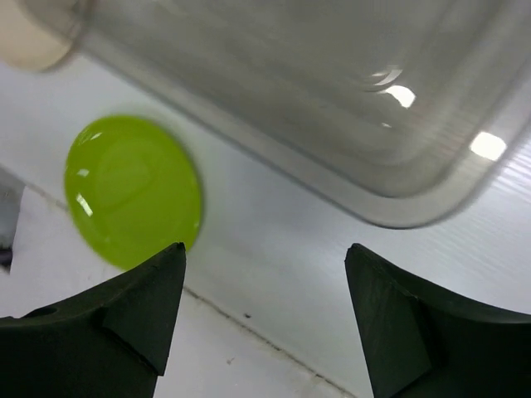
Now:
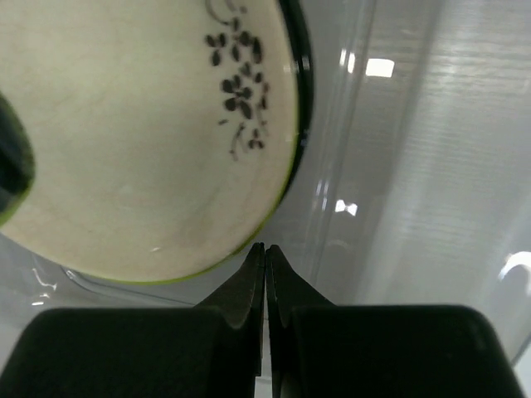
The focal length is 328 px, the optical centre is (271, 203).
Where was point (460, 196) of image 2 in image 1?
out of view
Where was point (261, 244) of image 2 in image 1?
on the gripper
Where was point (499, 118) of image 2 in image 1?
out of view
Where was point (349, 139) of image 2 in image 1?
out of view
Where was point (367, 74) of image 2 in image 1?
out of view
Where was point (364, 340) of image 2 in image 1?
on the gripper
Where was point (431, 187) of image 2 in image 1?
out of view
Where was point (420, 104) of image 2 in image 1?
out of view
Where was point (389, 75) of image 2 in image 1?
out of view
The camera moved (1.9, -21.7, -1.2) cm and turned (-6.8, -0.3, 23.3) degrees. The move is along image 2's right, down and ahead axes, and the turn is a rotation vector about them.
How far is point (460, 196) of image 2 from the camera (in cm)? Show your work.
Match in image 1: out of view, so can't triangulate
Depth by eye ≈ 17.4 cm
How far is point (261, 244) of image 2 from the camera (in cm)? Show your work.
Match in image 1: it moves with the camera, so can't triangulate
Depth by eye ≈ 14.4 cm
